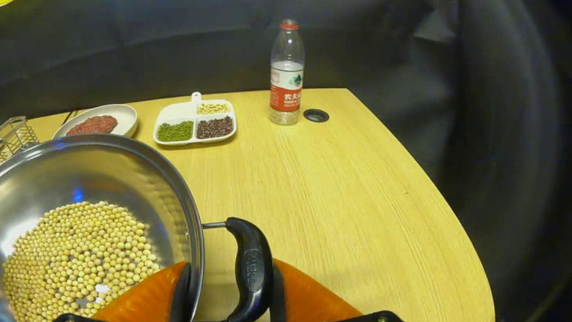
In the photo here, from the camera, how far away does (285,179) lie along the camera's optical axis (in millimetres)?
376

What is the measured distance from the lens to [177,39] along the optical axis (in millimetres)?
480

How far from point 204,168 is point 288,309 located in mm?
332

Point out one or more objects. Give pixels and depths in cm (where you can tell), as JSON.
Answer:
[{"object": "pot", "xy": [62, 185], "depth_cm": 17.9}, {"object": "wooden table", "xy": [361, 201], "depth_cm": 34.7}, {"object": "water bottle", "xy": [286, 73]}, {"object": "divided dish", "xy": [194, 122], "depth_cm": 46.2}]

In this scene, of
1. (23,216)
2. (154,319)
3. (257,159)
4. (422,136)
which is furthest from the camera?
(422,136)

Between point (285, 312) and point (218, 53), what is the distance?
59.1 centimetres

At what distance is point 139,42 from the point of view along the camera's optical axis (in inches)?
17.93

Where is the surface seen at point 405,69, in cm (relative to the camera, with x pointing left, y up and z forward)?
(-34.6, 27.4, 60.2)

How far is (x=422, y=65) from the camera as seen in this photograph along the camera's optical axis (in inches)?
22.82

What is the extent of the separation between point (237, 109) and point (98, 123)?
0.31 metres

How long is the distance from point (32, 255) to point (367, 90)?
779 millimetres

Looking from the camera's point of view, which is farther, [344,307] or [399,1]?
[399,1]

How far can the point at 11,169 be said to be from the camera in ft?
0.46

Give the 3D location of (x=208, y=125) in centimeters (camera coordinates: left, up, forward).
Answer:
(14.5, 7.7, 45.9)

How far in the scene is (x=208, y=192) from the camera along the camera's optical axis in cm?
34.3

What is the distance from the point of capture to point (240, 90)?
61.3 centimetres

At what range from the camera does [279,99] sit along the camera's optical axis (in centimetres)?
46.1

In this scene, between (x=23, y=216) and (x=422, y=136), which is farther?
(x=422, y=136)
